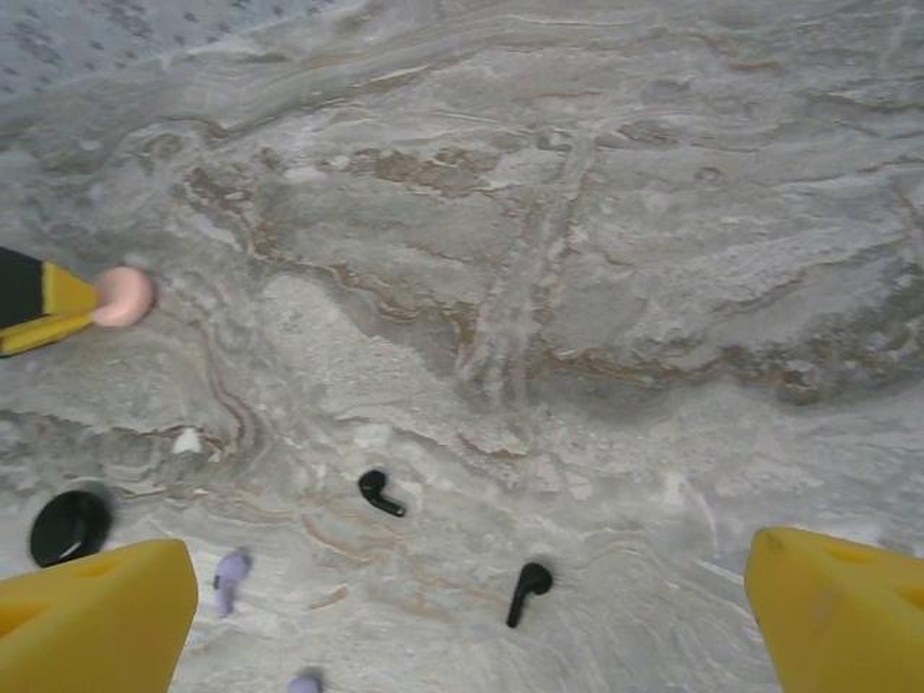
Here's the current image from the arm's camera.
1. Stitching this image onto the left end of a panorama, would the pink disc located at (123, 289) sit nearer the stitch line than the far edge?
no
2. After turning this image 90 degrees to the right, is the pink disc located at (123, 289) in the bottom or top half?
top
3. Which way, right or left in the camera's view, would the black disc located at (72, 526) move if kicked on the side turned toward the earbud located at (373, 482)?
left
4. If this photo were rotated 90 degrees counterclockwise, would the black disc located at (72, 526) be above or below the earbud located at (373, 482)?
below
